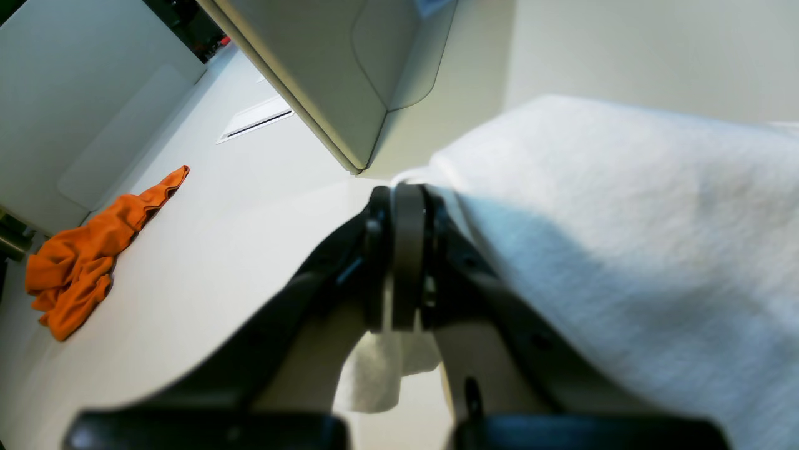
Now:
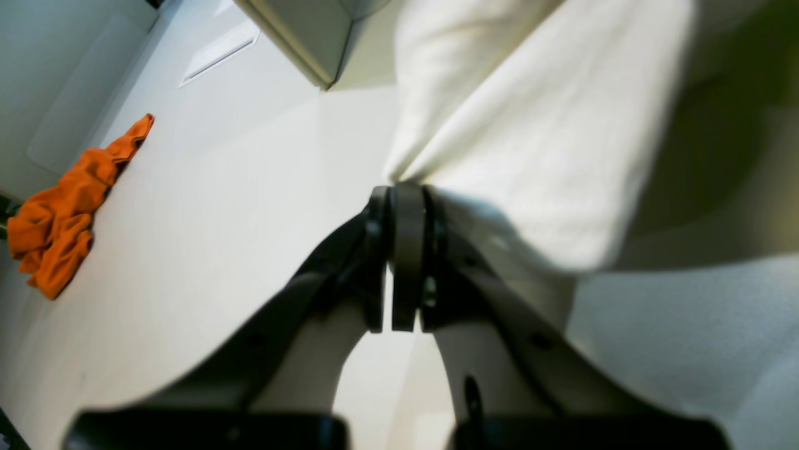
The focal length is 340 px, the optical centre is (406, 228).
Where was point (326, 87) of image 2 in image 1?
[356, 173]
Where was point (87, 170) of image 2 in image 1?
[118, 214]
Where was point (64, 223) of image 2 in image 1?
[86, 265]
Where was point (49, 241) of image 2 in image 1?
[67, 281]
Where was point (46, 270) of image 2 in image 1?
[60, 312]
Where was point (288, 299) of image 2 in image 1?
on the gripper
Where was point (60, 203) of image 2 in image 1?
[85, 244]
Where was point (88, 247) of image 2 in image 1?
[105, 293]
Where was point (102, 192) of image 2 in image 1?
[128, 237]
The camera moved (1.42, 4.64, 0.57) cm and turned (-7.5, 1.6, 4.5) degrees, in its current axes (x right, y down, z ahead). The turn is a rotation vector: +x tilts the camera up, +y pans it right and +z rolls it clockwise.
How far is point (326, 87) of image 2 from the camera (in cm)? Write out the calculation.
Same point in image 1: (356, 173)
Lens distortion: small
Corrected for the turn = (356, 173) rotated by (7.5, -1.6, -4.5) degrees = (339, 130)
Shift in y = 130 - 87 = 43 px
Pixels from centre = 130 - 228 = -98 px
Depth = (focal length × move down - pixels from centre × move ahead) / shift = (340 × 4.64 - (-98) × 0.57) / 43 = (1577.6 - (-55.86)) / 43 = 1633.46 / 43 = 38.0 cm
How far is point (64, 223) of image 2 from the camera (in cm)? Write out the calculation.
Same point in image 1: (86, 265)
Lens distortion: small
Corrected for the turn = (86, 265) rotated by (7.5, -1.6, -4.5) degrees = (73, 247)
Shift in y = 247 - 223 = 24 px
Pixels from centre = 247 - 228 = 19 px
Depth = (focal length × move down - pixels from centre × move ahead) / shift = (340 × 4.64 - 19 × 0.57) / 24 = (1577.6 - 10.83) / 24 = 1566.77 / 24 = 65.3 cm
